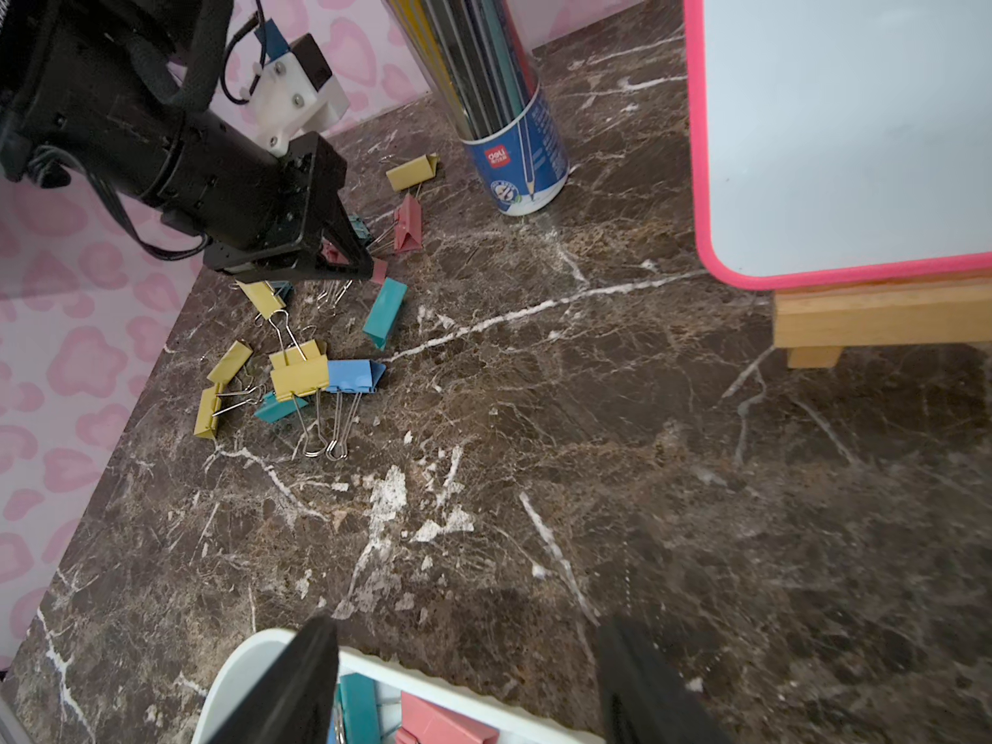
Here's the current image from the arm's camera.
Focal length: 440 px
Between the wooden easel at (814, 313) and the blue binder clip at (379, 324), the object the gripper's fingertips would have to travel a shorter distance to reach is the wooden easel.
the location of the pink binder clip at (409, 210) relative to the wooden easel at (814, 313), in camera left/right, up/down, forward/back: 18.4 cm left, 13.0 cm up and 23.9 cm forward
